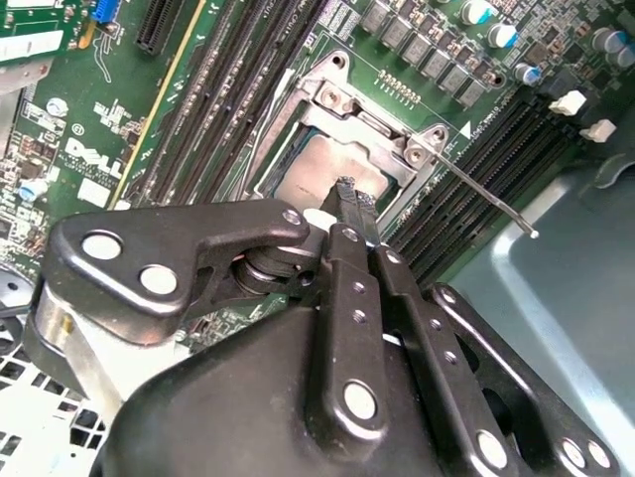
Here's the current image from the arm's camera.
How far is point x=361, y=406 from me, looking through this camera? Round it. Approx. 6 centimetres
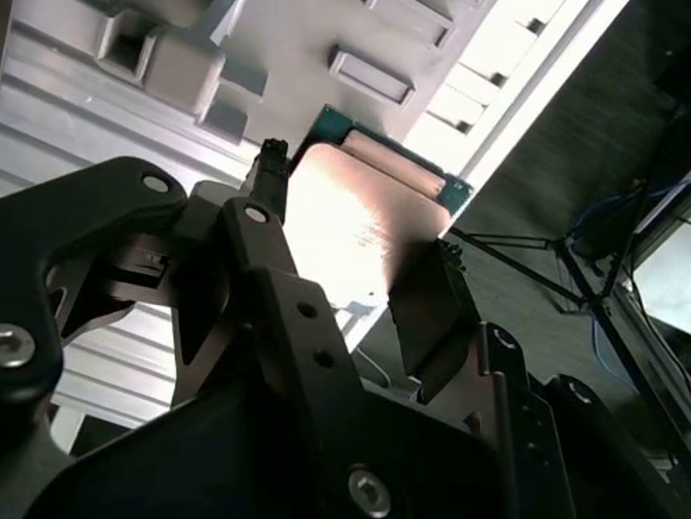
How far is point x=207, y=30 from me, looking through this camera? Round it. Approx. 25 centimetres
